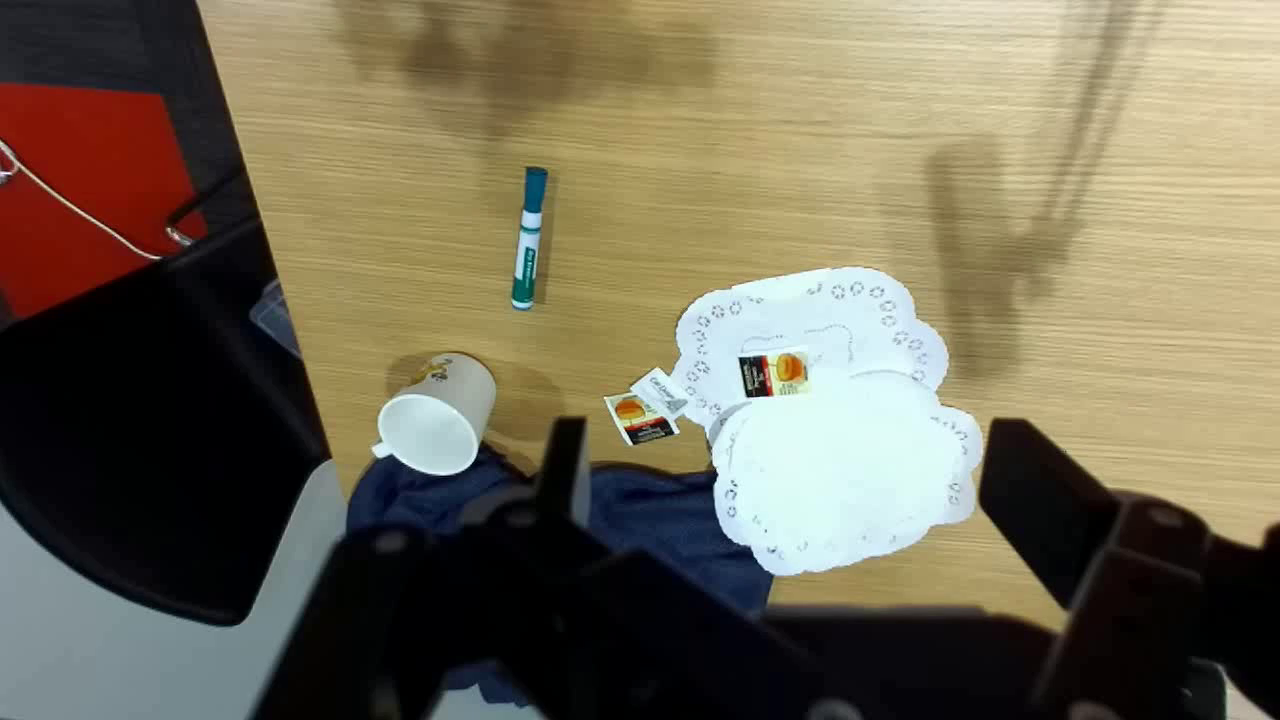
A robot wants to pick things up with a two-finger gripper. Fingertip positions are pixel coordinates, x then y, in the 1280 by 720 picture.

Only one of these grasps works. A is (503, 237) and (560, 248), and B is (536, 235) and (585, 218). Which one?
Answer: A

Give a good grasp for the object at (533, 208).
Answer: [[512, 232], [552, 242]]

